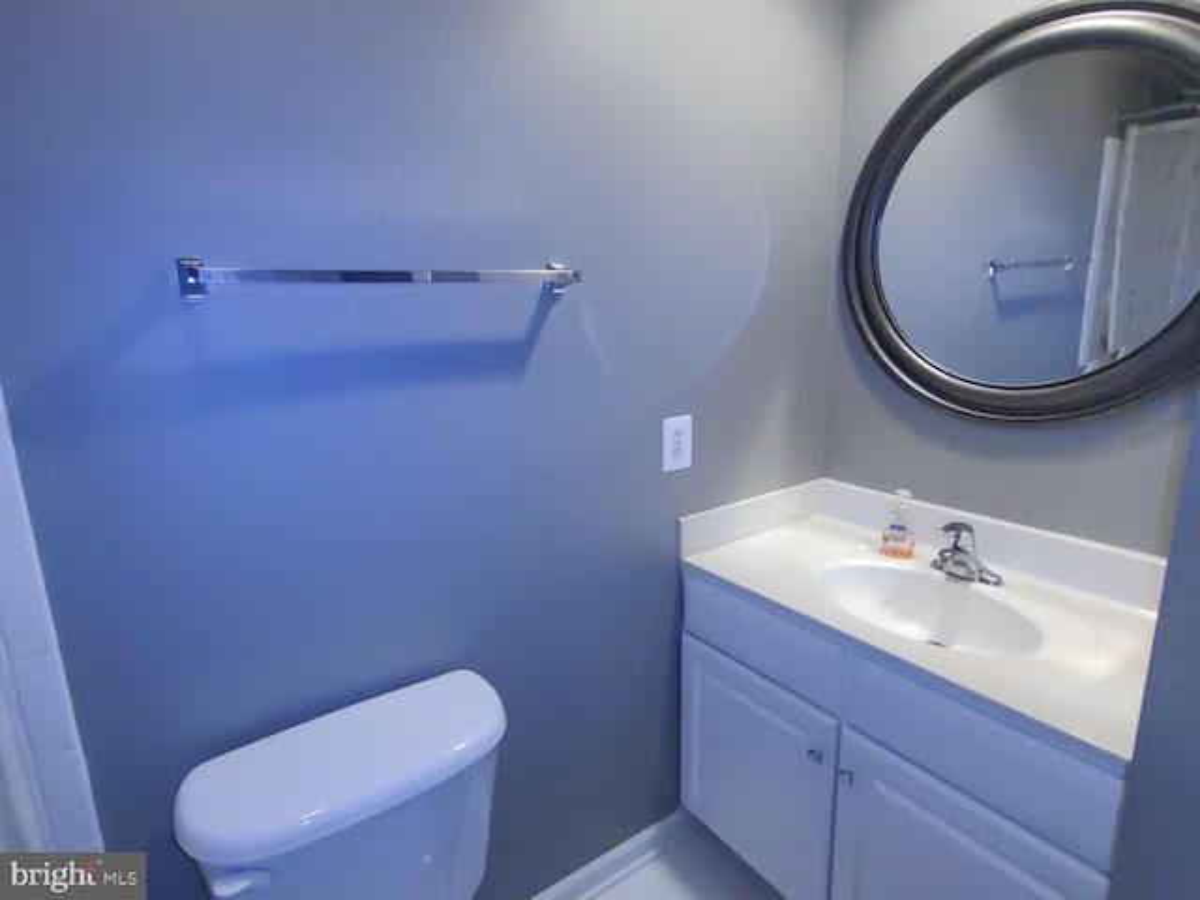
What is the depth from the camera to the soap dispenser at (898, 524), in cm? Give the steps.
Opposite edges: (907, 489), (896, 558)
True span across the view ≈ 17.4 cm
Span in pixels = √((907 − 896)² + (558 − 489)²) = 70 px
Focal length ≈ 610 px
Depth = focal length × true span / span in pixels = 610 × 17.4 / 70 = 151.6 cm
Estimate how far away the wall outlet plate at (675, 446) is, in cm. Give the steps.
Opposite edges: (676, 415), (676, 471)
True span across the view ≈ 13.2 cm
Span in pixels = 471 − 415 = 56 px
Depth = focal length × true span / span in pixels = 610 × 13.2 / 56 = 143.8 cm
